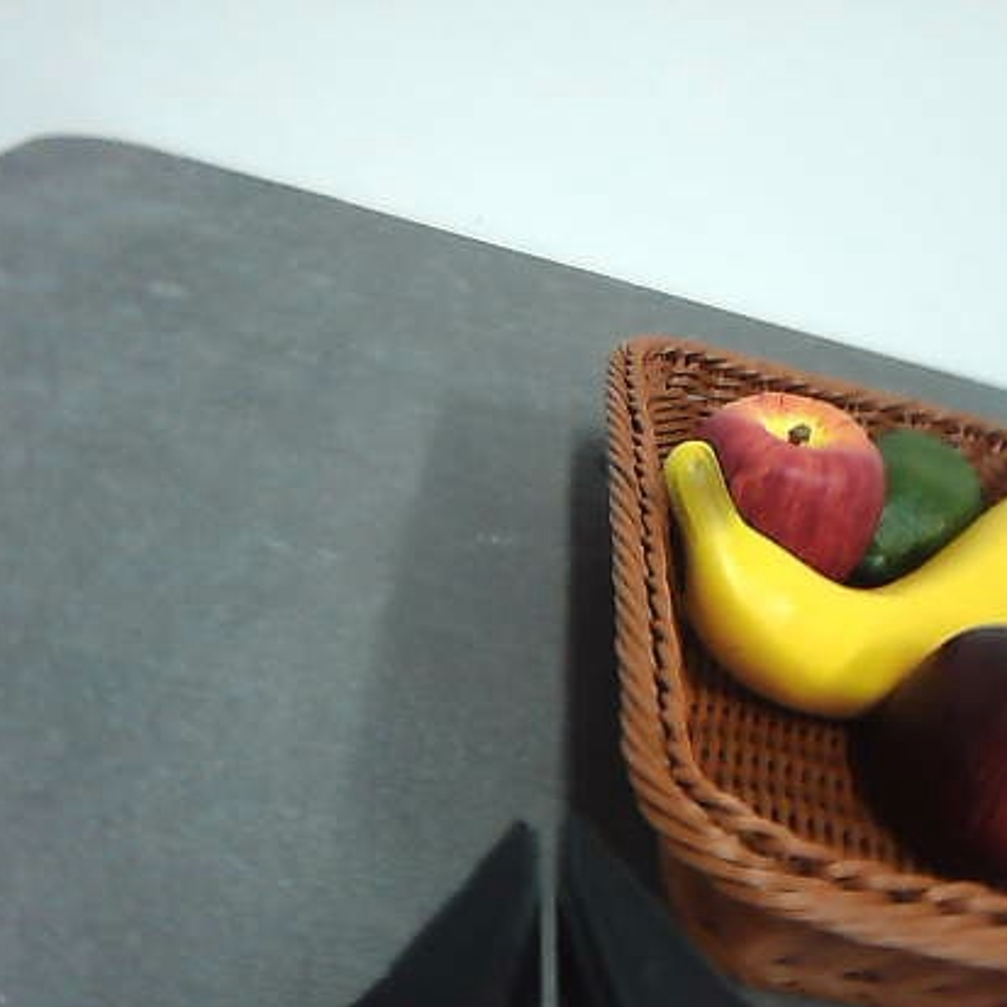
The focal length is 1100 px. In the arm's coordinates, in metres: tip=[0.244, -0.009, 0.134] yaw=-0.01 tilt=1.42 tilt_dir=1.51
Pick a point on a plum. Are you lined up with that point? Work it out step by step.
Plum: at (1003, 744)
Where the gripper would land if lowered straight down: below the image
Offset right in the image ≈ 0.133 m
Offset up in the image ≈ 0.131 m
Image right, in the arm's axes = (cos(yaw), sin(yaw)) = (cos(-0.01), sin(-0.01)) = (1.000, -0.010)
Image up, in the arm's axes = (-sin(yaw), cos(yaw)) = (0.010, 1.000)
Move = offset right * image right + offset up * image up = 0.133 * (1.000, -0.010) + 0.131 * (0.010, 1.000) = (0.134, 0.130) m
Target = tip + move = (0.244, -0.009) + (0.134, 0.130) = (0.378, 0.121) m
Length of the move = sqrt(0.134^2 + 0.130^2) = 0.187 m
Lined up (within 0.02 m)? 0.187 >= 0.02, so no
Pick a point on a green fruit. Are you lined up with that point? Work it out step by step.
Green fruit: at (927, 498)
Where the gripper would land if lowered straight down: below the image
Offset right in the image ≈ 0.152 m
Offset up in the image ≈ 0.269 m
Image right, in the arm's axes = (cos(yaw), sin(yaw)) = (cos(-0.01), sin(-0.01)) = (1.000, -0.010)
Image up, in the arm's axes = (-sin(yaw), cos(yaw)) = (0.010, 1.000)
Move = offset right * image right + offset up * image up = 0.152 * (1.000, -0.010) + 0.269 * (0.010, 1.000) = (0.155, 0.267) m
Target = tip + move = (0.244, -0.009) + (0.155, 0.267) = (0.399, 0.258) m
Length of the move = sqrt(0.155^2 + 0.267^2) = 0.309 m
Lined up (within 0.02 m)? 0.309 >= 0.02, so no
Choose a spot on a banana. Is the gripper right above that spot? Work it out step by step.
Banana: at (852, 610)
Where the gripper would land if lowered straight down: below the image
Offset right in the image ≈ 0.106 m
Offset up in the image ≈ 0.186 m
Image right, in the arm's axes = (cos(yaw), sin(yaw)) = (cos(-0.01), sin(-0.01)) = (1.000, -0.010)
Image up, in the arm's axes = (-sin(yaw), cos(yaw)) = (0.010, 1.000)
Move = offset right * image right + offset up * image up = 0.106 * (1.000, -0.010) + 0.186 * (0.010, 1.000) = (0.108, 0.185) m
Target = tip + move = (0.244, -0.009) + (0.108, 0.185) = (0.352, 0.176) m
Length of the move = sqrt(0.108^2 + 0.185^2) = 0.214 m
Lined up (within 0.02 m)? 0.214 >= 0.02, so no
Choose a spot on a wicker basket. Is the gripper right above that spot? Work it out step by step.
Wicker basket: at (898, 942)
Where the gripper would land if lowered straight down: below the image
Offset right in the image ≈ 0.085 m
Offset up in the image ≈ 0.061 m
Image right, in the arm's axes = (cos(yaw), sin(yaw)) = (cos(-0.01), sin(-0.01)) = (1.000, -0.010)
Image up, in the arm's axes = (-sin(yaw), cos(yaw)) = (0.010, 1.000)
Move = offset right * image right + offset up * image up = 0.085 * (1.000, -0.010) + 0.061 * (0.010, 1.000) = (0.086, 0.060) m
Target = tip + move = (0.244, -0.009) + (0.086, 0.060) = (0.330, 0.051) m
Length of the move = sqrt(0.086^2 + 0.060^2) = 0.105 m
Lined up (within 0.02 m)? 0.105 >= 0.02, so no
